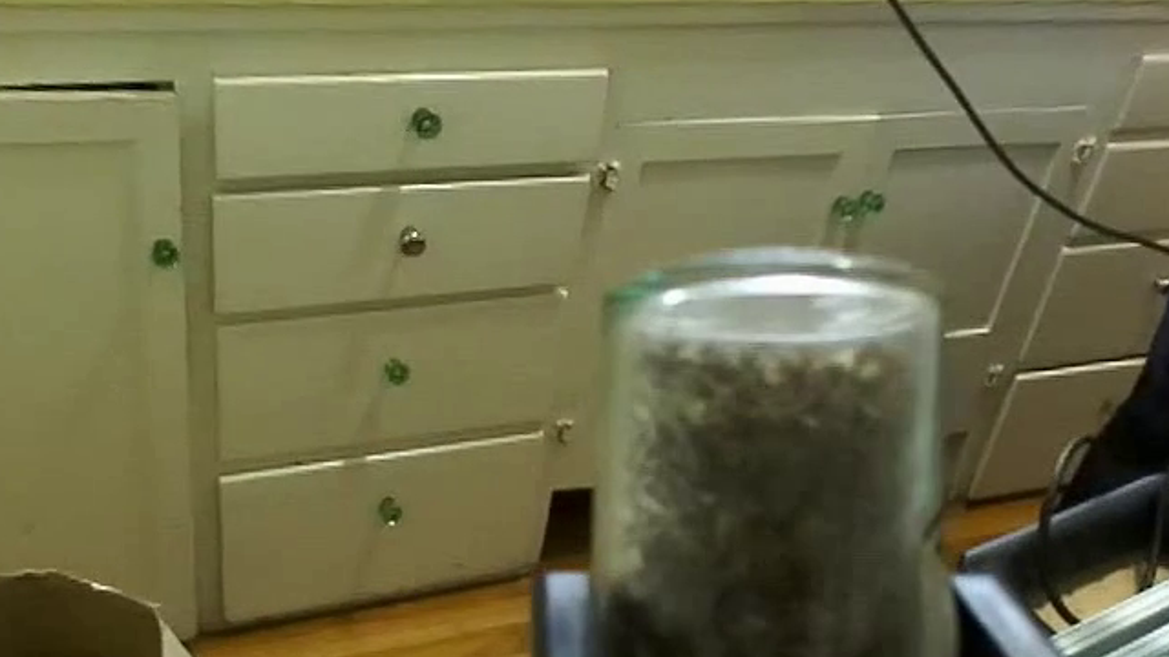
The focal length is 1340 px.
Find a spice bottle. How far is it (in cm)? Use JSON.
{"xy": [771, 468], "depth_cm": 15.0}
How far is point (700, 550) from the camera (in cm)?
15.2
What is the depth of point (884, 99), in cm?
167.7
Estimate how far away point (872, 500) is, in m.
0.150
